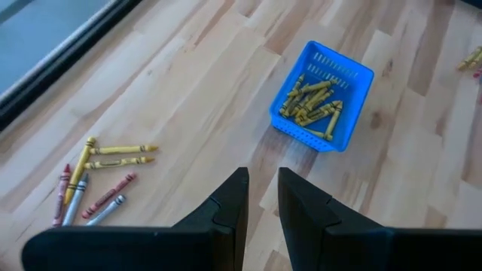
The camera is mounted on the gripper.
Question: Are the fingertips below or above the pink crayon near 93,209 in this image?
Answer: The fingertips appear above the pink crayon near 93,209 in the image.

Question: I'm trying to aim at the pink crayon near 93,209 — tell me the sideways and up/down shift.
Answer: 8.1 inches left and 5.5 inches down, then it's aligned.

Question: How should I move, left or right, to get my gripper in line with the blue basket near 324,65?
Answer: Right, judging by the image.

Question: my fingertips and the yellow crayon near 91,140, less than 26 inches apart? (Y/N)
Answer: Y

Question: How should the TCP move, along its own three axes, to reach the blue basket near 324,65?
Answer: In the end effector's frame, the offset from the fingertips to the blue basket near 324,65 is 4.9 inches right, 1.2 inches up and 12.7 inches forward.

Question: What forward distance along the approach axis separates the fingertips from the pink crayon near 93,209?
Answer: 6.5 inches along the approach axis.

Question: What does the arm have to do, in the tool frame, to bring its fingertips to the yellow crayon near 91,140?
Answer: The fingertips will meet the yellow crayon near 91,140 after a gripper-frame move of 8.9 inches left, 2.6 inches down and 8.8 inches forward.

